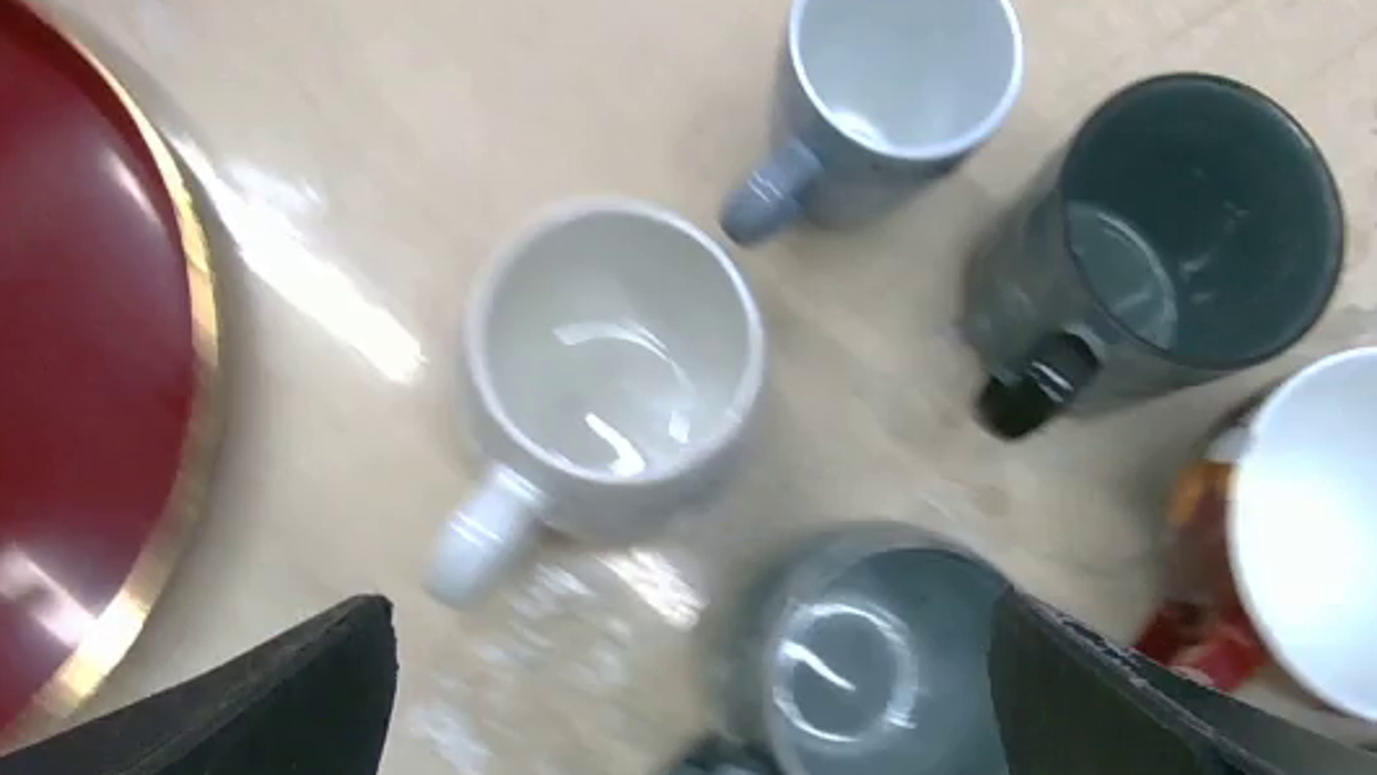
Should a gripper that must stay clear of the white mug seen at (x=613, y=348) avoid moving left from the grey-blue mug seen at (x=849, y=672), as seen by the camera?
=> yes
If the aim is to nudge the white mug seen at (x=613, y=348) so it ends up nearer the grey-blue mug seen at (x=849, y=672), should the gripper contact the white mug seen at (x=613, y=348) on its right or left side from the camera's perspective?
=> left
